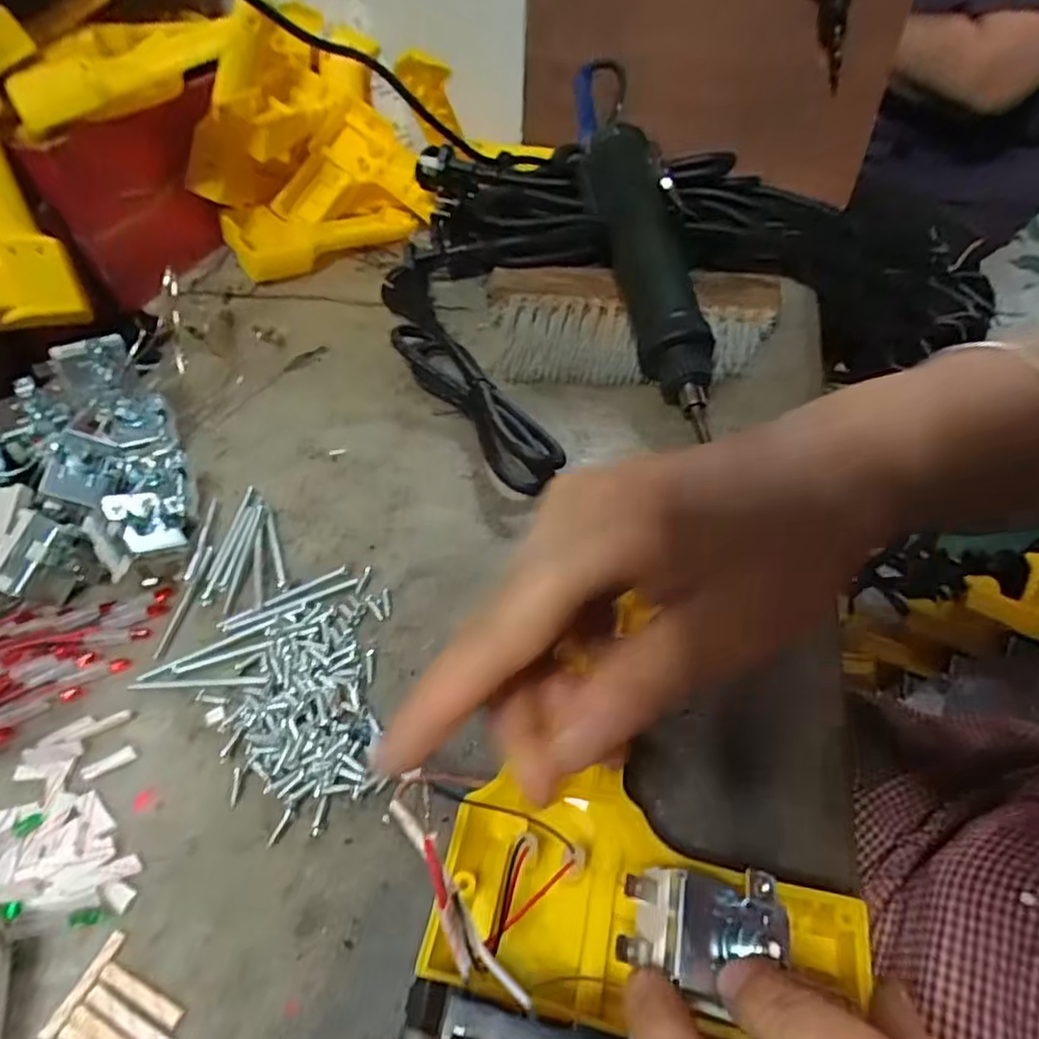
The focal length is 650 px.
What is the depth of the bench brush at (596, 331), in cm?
43.3
